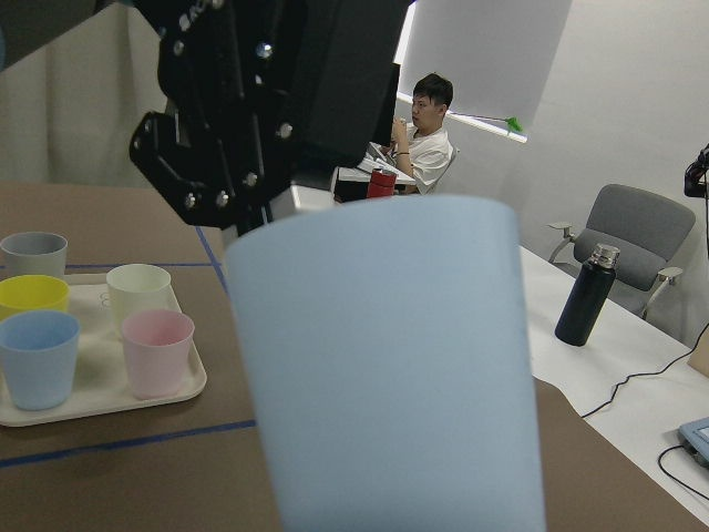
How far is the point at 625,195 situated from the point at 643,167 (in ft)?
0.554

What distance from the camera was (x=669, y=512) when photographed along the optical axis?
58.2 centimetres

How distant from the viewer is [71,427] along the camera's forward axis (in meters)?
0.524

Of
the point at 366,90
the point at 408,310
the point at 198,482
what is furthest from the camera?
the point at 198,482

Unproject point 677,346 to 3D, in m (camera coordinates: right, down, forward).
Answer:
(0.780, 0.199, 1.239)

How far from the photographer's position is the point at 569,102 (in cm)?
282.2

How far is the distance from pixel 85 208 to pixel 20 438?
0.631 meters

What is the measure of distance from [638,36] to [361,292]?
115.82 inches

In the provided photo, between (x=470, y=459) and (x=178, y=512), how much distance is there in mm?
427

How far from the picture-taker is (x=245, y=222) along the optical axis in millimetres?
171

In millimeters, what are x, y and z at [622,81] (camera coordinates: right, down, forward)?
(1330, -913, 2554)

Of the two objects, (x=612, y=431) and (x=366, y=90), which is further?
(x=612, y=431)

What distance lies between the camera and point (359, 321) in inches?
4.57

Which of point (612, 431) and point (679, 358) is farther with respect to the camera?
point (679, 358)

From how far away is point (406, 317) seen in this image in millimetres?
116

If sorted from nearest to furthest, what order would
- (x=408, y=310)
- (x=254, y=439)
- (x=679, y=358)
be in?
1. (x=408, y=310)
2. (x=254, y=439)
3. (x=679, y=358)

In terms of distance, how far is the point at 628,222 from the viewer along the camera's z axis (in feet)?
8.006

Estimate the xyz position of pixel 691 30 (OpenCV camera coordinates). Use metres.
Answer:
(1.487, -1.035, 2.252)

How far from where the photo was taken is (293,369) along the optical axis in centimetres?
12.3

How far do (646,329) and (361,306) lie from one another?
4.561ft

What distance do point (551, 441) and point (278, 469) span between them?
613 millimetres

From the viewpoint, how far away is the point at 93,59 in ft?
4.943

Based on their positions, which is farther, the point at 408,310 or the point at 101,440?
the point at 101,440
